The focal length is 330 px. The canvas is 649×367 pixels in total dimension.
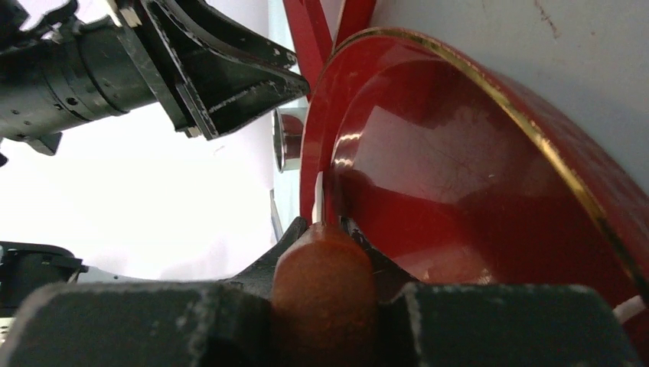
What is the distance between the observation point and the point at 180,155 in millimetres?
721

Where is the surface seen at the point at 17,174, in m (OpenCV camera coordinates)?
(-0.614, -0.020, 0.645)

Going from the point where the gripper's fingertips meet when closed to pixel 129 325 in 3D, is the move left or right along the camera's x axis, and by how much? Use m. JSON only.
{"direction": "left", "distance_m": 0.019}

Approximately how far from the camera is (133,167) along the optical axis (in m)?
0.707

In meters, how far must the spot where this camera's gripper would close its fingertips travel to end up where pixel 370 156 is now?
0.062

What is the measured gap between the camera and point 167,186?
752 millimetres

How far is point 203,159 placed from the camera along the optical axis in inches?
29.27

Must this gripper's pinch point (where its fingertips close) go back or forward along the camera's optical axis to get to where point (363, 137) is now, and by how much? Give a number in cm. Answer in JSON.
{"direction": "forward", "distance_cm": 4.8}

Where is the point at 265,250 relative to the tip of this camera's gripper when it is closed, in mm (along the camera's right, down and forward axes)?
(-174, 170, 790)

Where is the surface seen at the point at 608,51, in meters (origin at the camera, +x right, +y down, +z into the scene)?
(0.062, -0.030, 0.072)

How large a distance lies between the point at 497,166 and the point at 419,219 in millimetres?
55

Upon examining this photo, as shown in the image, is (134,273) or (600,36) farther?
(134,273)

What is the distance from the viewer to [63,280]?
39.6 centimetres

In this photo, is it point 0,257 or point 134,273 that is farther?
point 134,273

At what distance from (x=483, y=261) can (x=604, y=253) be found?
45mm

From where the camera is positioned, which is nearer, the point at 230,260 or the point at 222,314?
the point at 222,314

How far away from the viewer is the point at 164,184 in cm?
74.6

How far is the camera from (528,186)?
9.6cm

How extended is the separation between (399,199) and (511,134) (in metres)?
0.077

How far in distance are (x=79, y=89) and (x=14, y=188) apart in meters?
0.657

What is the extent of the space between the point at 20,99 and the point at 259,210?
673 mm

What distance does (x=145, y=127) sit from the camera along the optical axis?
670mm

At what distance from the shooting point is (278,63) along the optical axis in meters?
0.265

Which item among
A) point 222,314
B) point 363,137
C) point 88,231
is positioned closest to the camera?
point 222,314

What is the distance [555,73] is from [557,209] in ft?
0.117

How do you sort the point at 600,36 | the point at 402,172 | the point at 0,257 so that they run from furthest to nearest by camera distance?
the point at 0,257 → the point at 402,172 → the point at 600,36

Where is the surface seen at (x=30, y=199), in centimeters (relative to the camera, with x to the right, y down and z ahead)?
(-61.6, 3.1, 67.5)
